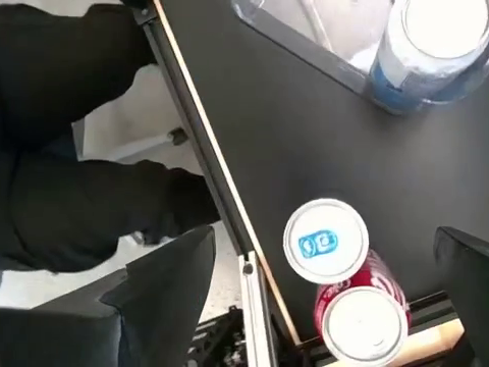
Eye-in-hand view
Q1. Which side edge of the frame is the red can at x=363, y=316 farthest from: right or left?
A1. left

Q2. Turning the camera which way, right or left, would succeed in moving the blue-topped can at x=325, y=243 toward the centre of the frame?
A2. right

